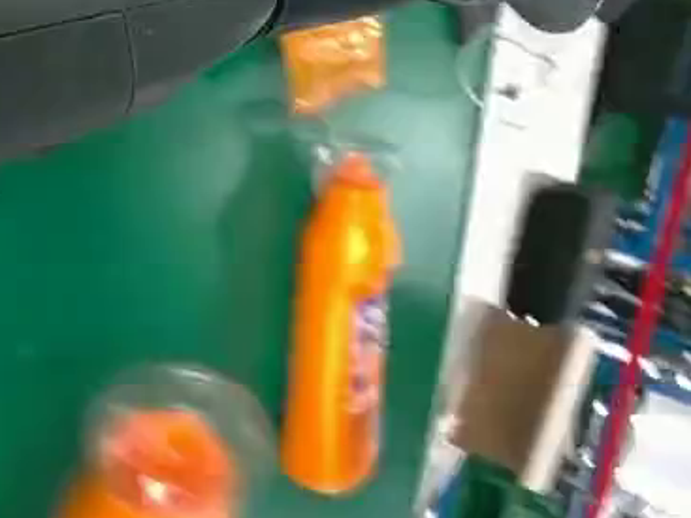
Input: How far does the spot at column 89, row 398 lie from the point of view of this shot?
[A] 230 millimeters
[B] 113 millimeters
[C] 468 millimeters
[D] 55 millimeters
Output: C
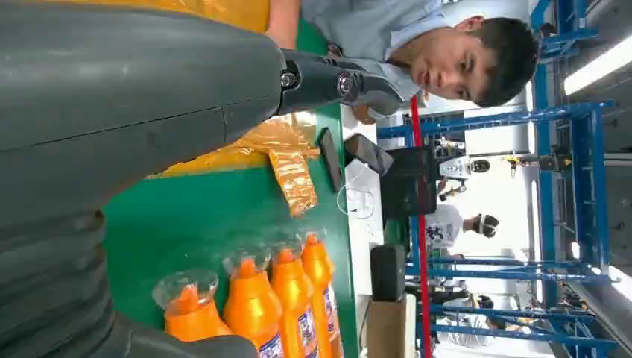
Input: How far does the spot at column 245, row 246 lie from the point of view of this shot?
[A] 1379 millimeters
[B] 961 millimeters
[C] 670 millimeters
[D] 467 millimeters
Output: D
